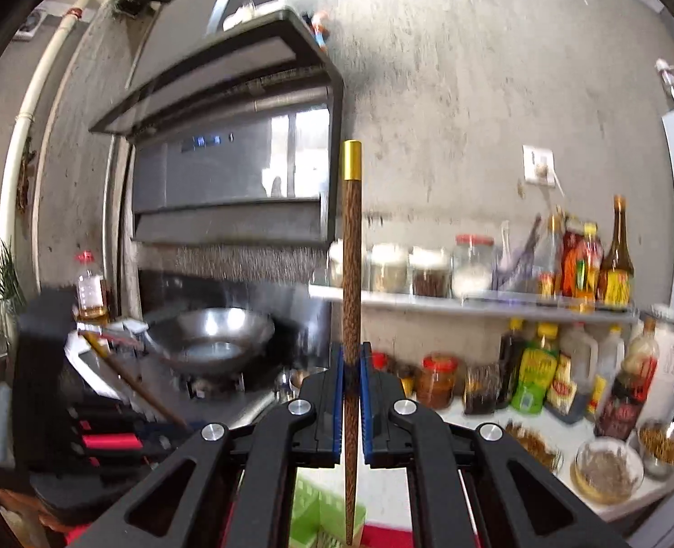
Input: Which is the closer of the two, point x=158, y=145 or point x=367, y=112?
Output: point x=367, y=112
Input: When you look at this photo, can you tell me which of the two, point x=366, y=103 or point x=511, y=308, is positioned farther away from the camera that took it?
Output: point x=366, y=103
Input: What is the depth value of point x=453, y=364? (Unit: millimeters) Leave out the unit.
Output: 585
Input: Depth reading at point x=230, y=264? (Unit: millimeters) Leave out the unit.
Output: 839
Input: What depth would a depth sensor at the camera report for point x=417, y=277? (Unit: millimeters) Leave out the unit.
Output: 566
